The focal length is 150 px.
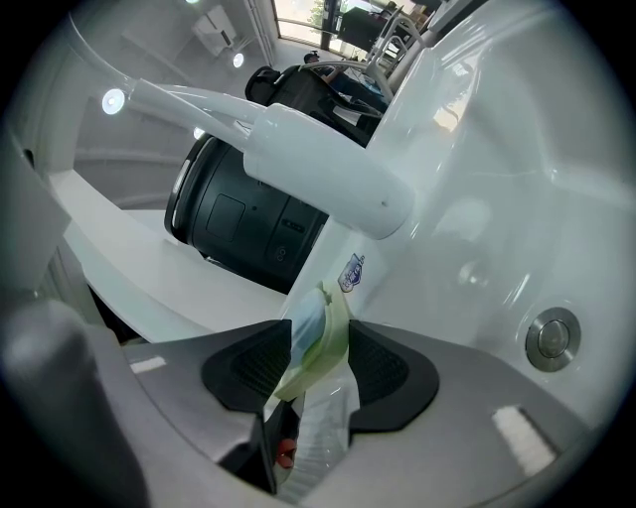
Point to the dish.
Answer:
(321, 338)

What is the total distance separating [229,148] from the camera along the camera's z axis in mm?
478

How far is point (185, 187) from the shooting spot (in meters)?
0.42

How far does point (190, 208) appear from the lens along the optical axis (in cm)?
47.6

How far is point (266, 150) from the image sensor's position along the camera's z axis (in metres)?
0.08

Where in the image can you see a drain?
[553, 336]

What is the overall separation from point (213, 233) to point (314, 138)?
1.944 feet

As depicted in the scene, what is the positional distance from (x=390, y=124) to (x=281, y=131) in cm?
14.3

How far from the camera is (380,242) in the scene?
0.11 metres

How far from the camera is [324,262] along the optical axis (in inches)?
7.21

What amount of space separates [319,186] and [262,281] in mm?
578

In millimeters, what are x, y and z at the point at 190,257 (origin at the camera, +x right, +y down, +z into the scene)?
(-465, 31, 445)

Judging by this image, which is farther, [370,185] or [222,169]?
[222,169]

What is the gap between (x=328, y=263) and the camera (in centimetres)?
17.9

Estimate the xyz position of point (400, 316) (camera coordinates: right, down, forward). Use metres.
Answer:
(0.055, 0.045, 0.088)

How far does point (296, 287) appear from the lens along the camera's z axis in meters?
0.21

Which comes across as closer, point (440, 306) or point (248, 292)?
point (440, 306)

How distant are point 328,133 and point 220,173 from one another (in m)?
0.60

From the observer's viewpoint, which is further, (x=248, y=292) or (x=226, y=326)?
(x=248, y=292)
